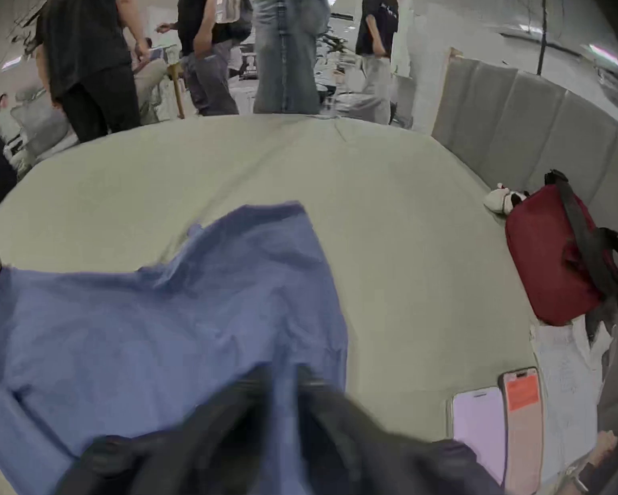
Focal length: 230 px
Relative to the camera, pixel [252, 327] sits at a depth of 17.8cm.
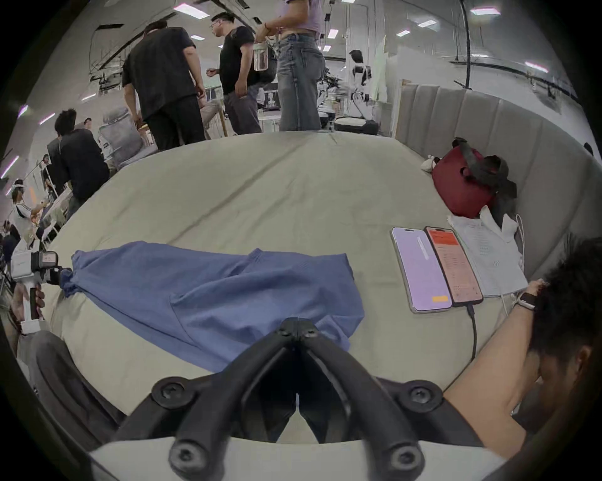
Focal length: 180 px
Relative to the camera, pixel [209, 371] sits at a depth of 14.0cm.
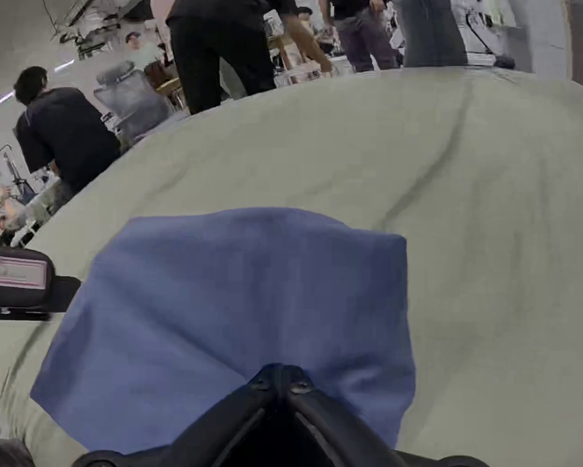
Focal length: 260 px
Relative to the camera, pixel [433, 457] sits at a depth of 7.2cm.
